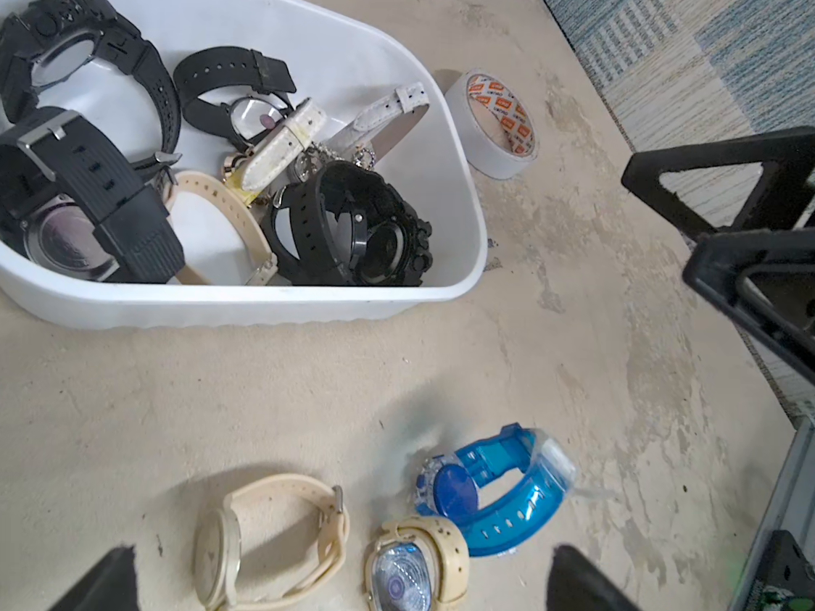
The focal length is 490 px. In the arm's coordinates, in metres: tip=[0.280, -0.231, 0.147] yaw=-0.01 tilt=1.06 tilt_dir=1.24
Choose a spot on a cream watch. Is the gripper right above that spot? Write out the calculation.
Cream watch: at (217, 534)
Where the gripper would land: (199, 573)
Gap right in the picture: about 0.003 m
Gap up in the picture: about 0.012 m
Picture right, in the arm's axes = (cos(yaw), sin(yaw)) = (cos(-0.01), sin(-0.01)) = (1.000, -0.010)
Picture up, in the arm's axes = (-sin(yaw), cos(yaw)) = (0.010, 1.000)
Move = gap right * picture right + gap up * picture up = 0.003 * (1.000, -0.010) + 0.012 * (0.010, 1.000) = (0.003, 0.012) m
Goal = tip + move = (0.280, -0.231) + (0.003, 0.012) = (0.283, -0.219) m
Distance to move = sqrt(0.003^2 + 0.012^2) = 0.012 m
Lined up (within 0.02 m)? 0.012 < 0.02, so yes
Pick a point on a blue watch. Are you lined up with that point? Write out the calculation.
Blue watch: at (497, 525)
Where the gripper would land: (199, 573)
Gap right in the picture: about 0.114 m
Gap up in the picture: about 0.016 m
Picture right, in the arm's axes = (cos(yaw), sin(yaw)) = (cos(-0.01), sin(-0.01)) = (1.000, -0.010)
Picture up, in the arm's axes = (-sin(yaw), cos(yaw)) = (0.010, 1.000)
Move = gap right * picture right + gap up * picture up = 0.114 * (1.000, -0.010) + 0.016 * (0.010, 1.000) = (0.114, 0.015) m
Goal = tip + move = (0.280, -0.231) + (0.114, 0.015) = (0.394, -0.216) m
Distance to move = sqrt(0.114^2 + 0.015^2) = 0.115 m
Lined up (within 0.02 m)? 0.115 >= 0.02, so no
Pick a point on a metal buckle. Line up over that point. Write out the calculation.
Metal buckle: at (52, 127)
Where the gripper would land: (199, 573)
Gap right in the picture: about -0.079 m
Gap up in the picture: about 0.118 m
Picture right, in the arm's axes = (cos(yaw), sin(yaw)) = (cos(-0.01), sin(-0.01)) = (1.000, -0.010)
Picture up, in the arm's axes = (-sin(yaw), cos(yaw)) = (0.010, 1.000)
Move = gap right * picture right + gap up * picture up = -0.079 * (1.000, -0.010) + 0.118 * (0.010, 1.000) = (-0.078, 0.119) m
Goal = tip + move = (0.280, -0.231) + (-0.078, 0.119) = (0.202, -0.112) m
Distance to move = sqrt((-0.078)^2 + 0.119^2) = 0.142 m
Lined up already (within 0.02 m)? 0.142 >= 0.02, so no
